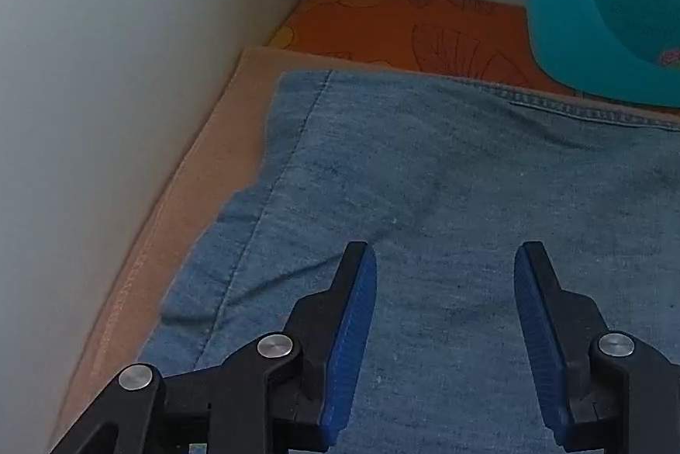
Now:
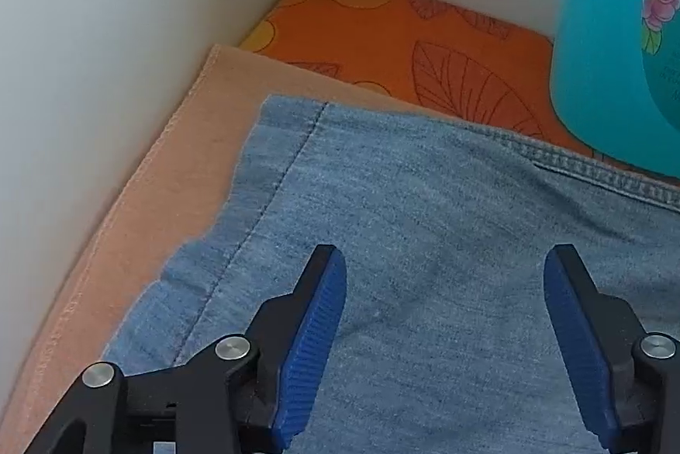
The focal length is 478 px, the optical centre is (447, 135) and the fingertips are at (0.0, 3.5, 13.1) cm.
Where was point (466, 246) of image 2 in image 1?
[458, 166]
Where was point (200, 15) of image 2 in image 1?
[231, 21]
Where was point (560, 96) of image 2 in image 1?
[539, 50]
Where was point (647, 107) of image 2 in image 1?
[608, 42]
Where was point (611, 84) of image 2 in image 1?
[574, 27]
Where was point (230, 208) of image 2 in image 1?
[267, 160]
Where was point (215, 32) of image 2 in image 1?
[245, 36]
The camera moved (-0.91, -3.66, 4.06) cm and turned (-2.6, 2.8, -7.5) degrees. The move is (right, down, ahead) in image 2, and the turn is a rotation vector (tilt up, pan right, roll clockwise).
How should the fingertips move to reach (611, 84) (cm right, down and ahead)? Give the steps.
Match in image 1: (574, 27)
Lens distortion: small
Without the rotation = (574, 27) rotated by (2.6, -2.8, 7.5) degrees = (565, 22)
Parallax in y = 22 - 84 = -62 px
Pixels from centre = 22 - 135 = -113 px
Depth = (focal length · move down - pixels from centre · move ahead) / parallax = (478 · (-3.66) - (-113) · 4.06) / (-62) = (-1749.48 - (-458.78)) / (-62) = -1290.7 / (-62) = 20.8 cm
Right of the camera ≈ 7.5 cm
Down from the camera ≈ -2.4 cm
From the fingertips = (right, down, depth) - fingertips = (7.5, -2.4, 20.8) - (0.0, 3.5, 13.1) = (7.5, -5.9, 7.7) cm
Between the fingers? no
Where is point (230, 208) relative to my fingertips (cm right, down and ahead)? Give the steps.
Match in image 1: (267, 160)
Lens distortion: significant, but it mostly cancels in the depth
Without the rotation = (267, 160) rotated by (2.6, -2.8, 7.5) degrees = (240, 113)
Parallax in y = 113 - 208 = -95 px
Pixels from centre = 113 - 135 = -22 px
Depth = (focal length · move down - pixels from centre · move ahead) / parallax = (478 · (-3.66) - (-22) · 4.06) / (-95) = (-1749.48 - (-89.32)) / (-95) = -1660.16 / (-95) = 17.5 cm
Right of the camera ≈ -8.6 cm
Down from the camera ≈ 2.9 cm
From the fingertips = (right, down, depth) - fingertips = (-8.6, 2.9, 17.5) - (0.0, 3.5, 13.1) = (-8.6, -0.6, 4.4) cm
Between the fingers? no
